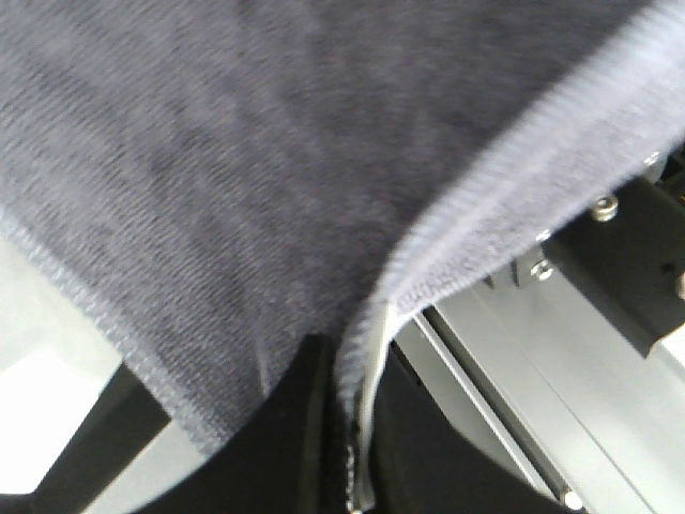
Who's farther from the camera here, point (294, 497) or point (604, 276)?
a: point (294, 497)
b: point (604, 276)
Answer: b
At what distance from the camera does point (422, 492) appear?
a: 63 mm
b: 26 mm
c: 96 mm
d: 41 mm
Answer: a
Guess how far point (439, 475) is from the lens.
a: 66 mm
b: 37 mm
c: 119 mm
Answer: a
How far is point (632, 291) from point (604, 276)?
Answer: 11 mm
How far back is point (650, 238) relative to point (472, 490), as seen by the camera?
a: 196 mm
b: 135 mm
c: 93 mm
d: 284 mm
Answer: b
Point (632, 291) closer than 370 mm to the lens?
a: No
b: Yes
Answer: b
